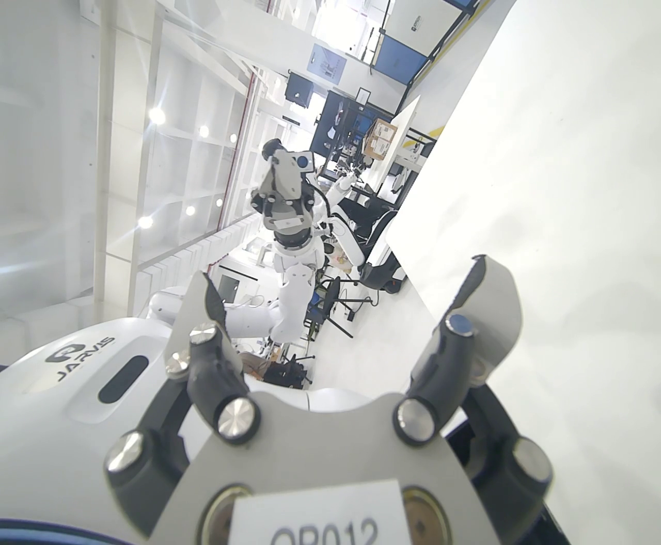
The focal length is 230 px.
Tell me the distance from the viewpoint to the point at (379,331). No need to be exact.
~222 centimeters
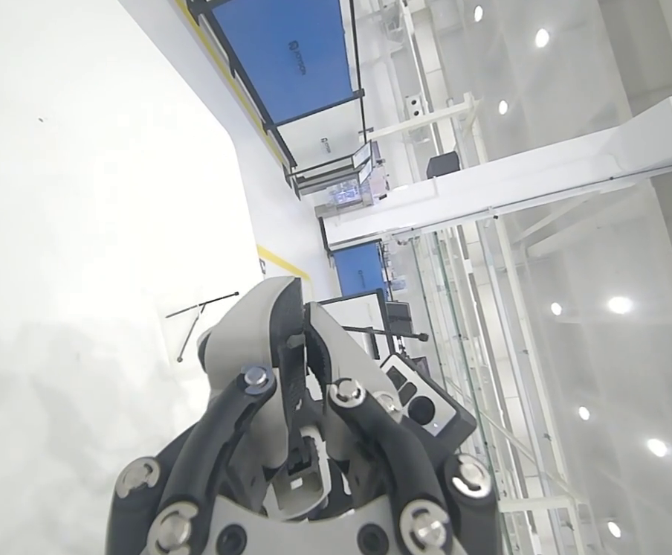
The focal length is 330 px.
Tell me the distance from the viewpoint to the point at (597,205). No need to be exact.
~326 centimeters
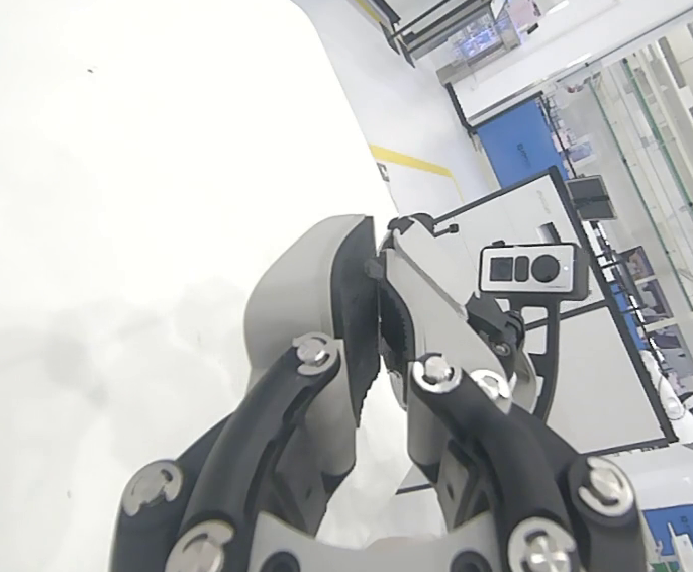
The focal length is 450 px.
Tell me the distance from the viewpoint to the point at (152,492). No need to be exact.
~8 centimeters
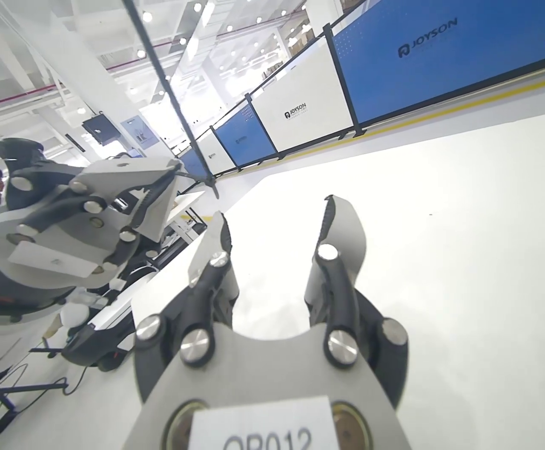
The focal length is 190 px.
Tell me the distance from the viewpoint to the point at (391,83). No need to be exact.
~158 centimeters
